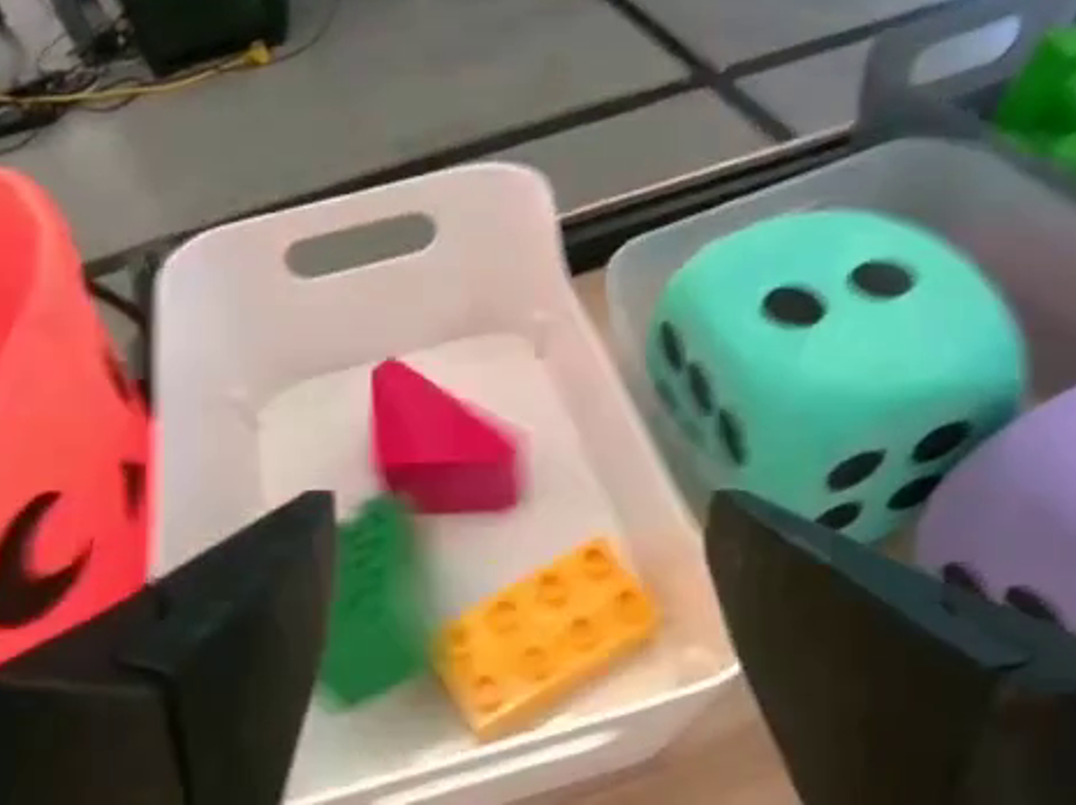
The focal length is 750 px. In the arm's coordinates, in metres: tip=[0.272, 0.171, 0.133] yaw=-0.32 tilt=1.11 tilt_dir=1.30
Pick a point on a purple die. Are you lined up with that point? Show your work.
Purple die: at (1058, 526)
Going straight down, the gripper lands at: (544, 731)
Gap right in the picture: about 0.118 m
Gap up in the picture: about 0.033 m
Picture right, in the arm's axes = (cos(yaw), sin(yaw)) = (cos(-0.32), sin(-0.32)) = (0.949, -0.315)
Picture up, in the arm's axes = (-sin(yaw), cos(yaw)) = (0.315, 0.949)
Move = gap right * picture right + gap up * picture up = 0.118 * (0.949, -0.315) + 0.033 * (0.315, 0.949) = (0.122, -0.006) m
Target = tip + move = (0.272, 0.171) + (0.122, -0.006) = (0.394, 0.165) m
Distance to move = sqrt(0.122^2 + (-0.006)^2) = 0.122 m
Lined up (within 0.02 m)? 0.122 >= 0.02, so no
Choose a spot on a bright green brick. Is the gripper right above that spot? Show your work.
Bright green brick: at (376, 658)
Going straight down, the gripper lands at: (544, 731)
Gap right in the picture: about -0.047 m
Gap up in the picture: about 0.033 m
Picture right, in the arm's axes = (cos(yaw), sin(yaw)) = (cos(-0.32), sin(-0.32)) = (0.949, -0.315)
Picture up, in the arm's axes = (-sin(yaw), cos(yaw)) = (0.315, 0.949)
Move = gap right * picture right + gap up * picture up = -0.047 * (0.949, -0.315) + 0.033 * (0.315, 0.949) = (-0.034, 0.046) m
Target = tip + move = (0.272, 0.171) + (-0.034, 0.046) = (0.238, 0.217) m
Distance to move = sqrt((-0.034)^2 + 0.046^2) = 0.057 m
Lined up (within 0.02 m)? 0.057 >= 0.02, so no
